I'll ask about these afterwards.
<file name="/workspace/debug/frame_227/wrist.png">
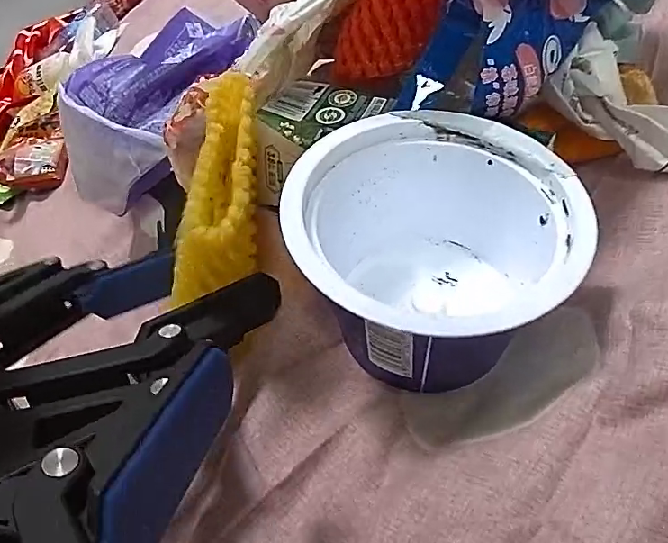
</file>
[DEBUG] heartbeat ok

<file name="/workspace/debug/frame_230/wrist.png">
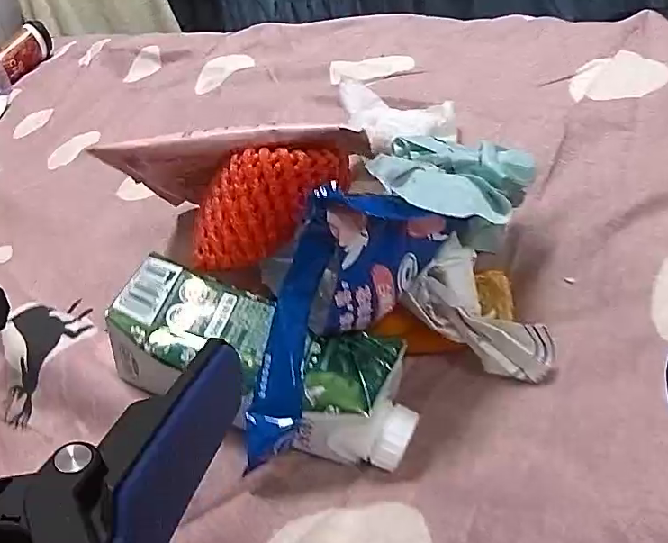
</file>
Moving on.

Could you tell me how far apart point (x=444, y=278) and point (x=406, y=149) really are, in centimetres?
6.0 centimetres
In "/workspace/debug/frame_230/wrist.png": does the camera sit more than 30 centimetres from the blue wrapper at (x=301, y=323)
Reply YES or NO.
NO
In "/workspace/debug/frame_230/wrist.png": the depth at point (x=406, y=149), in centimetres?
23.8 centimetres
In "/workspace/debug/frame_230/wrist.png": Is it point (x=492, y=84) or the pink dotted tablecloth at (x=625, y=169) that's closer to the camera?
the pink dotted tablecloth at (x=625, y=169)
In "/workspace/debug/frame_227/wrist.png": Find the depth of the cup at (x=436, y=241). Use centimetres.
18.1 centimetres
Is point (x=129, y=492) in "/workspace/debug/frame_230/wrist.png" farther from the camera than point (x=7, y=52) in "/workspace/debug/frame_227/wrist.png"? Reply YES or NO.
NO
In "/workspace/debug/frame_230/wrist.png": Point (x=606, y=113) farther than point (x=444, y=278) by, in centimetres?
4.7 centimetres
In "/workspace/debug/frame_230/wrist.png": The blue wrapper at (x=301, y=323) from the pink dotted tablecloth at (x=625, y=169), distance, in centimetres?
17.0 centimetres
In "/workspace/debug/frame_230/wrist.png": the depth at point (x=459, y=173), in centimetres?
21.4 centimetres
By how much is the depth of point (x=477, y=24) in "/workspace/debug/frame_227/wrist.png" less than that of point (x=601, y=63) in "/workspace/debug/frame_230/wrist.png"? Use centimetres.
13.3 centimetres
